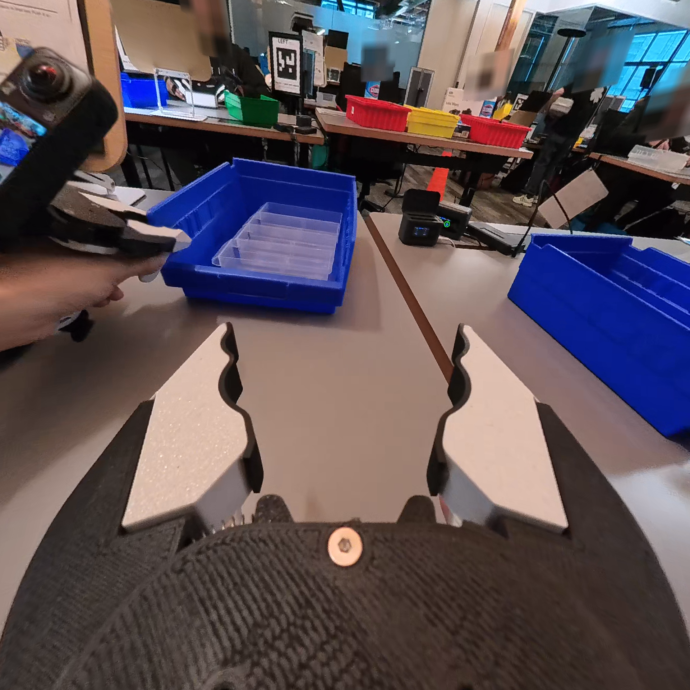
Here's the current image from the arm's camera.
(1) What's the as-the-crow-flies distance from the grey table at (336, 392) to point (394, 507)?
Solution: Around 11.1 cm.
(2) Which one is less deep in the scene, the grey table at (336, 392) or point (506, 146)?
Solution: The grey table at (336, 392).
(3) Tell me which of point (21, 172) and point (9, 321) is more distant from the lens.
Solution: Point (9, 321).
